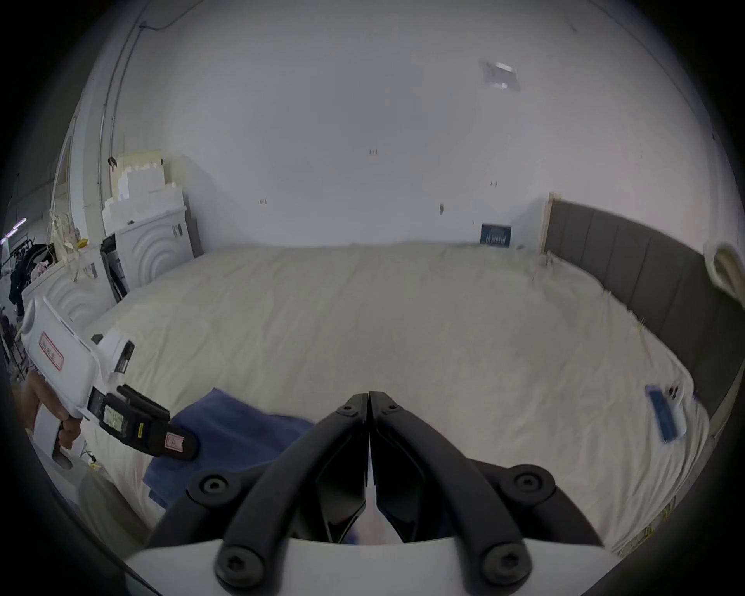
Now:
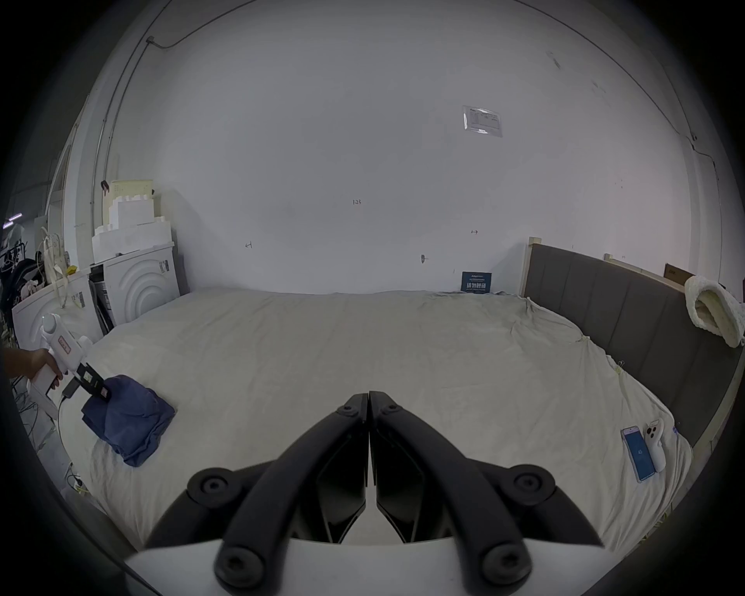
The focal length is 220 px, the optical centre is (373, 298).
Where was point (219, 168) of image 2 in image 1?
[229, 130]
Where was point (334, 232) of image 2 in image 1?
[350, 183]
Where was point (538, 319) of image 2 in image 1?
[559, 272]
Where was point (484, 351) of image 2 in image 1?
[507, 294]
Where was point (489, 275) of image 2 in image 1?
[509, 228]
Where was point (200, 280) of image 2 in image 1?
[214, 241]
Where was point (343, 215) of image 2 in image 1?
[359, 166]
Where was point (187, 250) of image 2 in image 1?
[201, 213]
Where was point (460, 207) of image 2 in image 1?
[479, 159]
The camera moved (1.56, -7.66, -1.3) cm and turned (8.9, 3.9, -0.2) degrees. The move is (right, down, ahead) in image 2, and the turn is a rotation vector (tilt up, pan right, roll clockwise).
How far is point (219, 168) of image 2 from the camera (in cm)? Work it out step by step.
Match in image 1: (229, 130)
Lens distortion: too large to triangulate
Estimated depth ≈ 97.9 cm
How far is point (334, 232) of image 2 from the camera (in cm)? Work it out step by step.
Match in image 1: (350, 183)
Lens distortion: too large to triangulate
Estimated depth ≈ 109.2 cm
